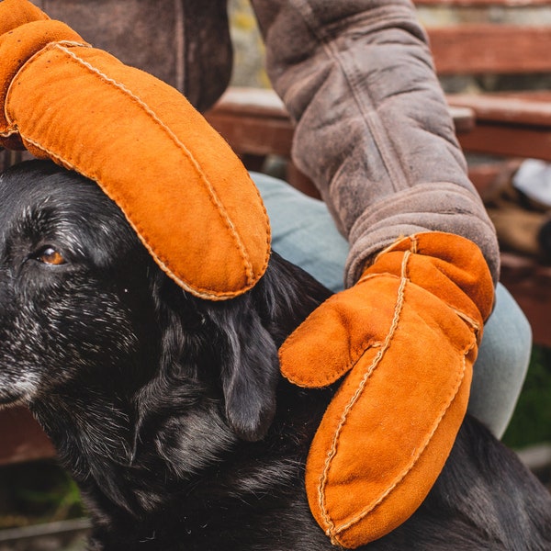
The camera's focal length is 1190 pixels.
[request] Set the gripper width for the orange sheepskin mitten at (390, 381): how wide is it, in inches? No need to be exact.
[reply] approximately 6 in
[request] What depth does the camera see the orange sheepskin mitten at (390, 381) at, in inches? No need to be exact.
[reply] approximately 37 in
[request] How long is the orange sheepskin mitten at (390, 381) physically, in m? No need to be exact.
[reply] approximately 0.26 m
